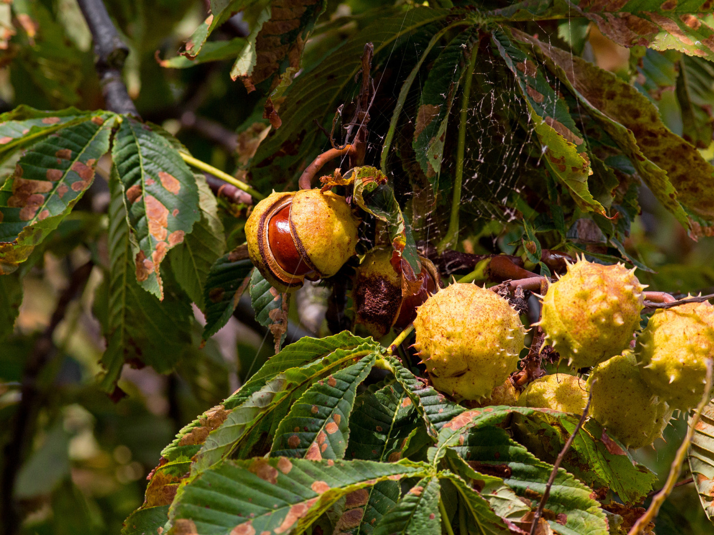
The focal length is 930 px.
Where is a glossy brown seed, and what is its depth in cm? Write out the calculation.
Location: (285, 244)
Endpoints: (275, 214), (295, 274)
Size in pixels = √((295 - 275)² + (274 - 214)²) = 63 px
True size ≈ 3.0 cm
Distance from the camera = focal length · true size / size in pixels = 930 · 3.0 / 63 = 44.3 cm
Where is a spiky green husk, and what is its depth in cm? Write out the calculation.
Location: (468, 340)
Endpoints: (454, 285), (483, 396)
Size in pixels = √((483 - 454)² + (396 - 285)²) = 115 px
True size ≈ 5.0 cm
Distance from the camera = focal length · true size / size in pixels = 930 · 5.0 / 115 = 40.4 cm
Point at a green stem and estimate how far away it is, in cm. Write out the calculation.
Location: (459, 158)
Endpoints: (448, 247), (473, 45)
Size in pixels = √((473 - 448)² + (247 - 45)²) = 204 px
True size ≈ 10.9 cm
Distance from the camera = focal length · true size / size in pixels = 930 · 10.9 / 204 = 49.7 cm
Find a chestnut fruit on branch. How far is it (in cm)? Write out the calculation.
Location: (300, 236)
Endpoints: (248, 253), (357, 219)
Size in pixels = √((357 - 248)² + (253 - 219)²) = 114 px
True size ≈ 5.3 cm
Distance from the camera = focal length · true size / size in pixels = 930 · 5.3 / 114 = 43.2 cm
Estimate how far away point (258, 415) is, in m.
0.399
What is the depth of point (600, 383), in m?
0.408
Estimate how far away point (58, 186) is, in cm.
49.9
